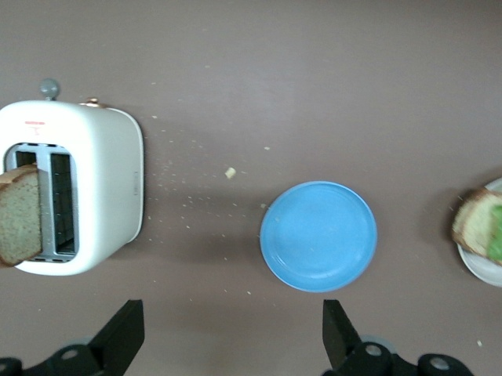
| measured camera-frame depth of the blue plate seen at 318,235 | 542mm |
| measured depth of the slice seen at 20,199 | 344mm |
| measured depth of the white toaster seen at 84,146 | 362mm |
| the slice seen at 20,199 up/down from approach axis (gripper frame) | 37mm up |
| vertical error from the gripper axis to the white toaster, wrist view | 98mm up |
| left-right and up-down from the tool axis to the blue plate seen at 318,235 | 124mm right; 49mm down |
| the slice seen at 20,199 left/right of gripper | left |
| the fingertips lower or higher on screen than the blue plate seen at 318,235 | lower |
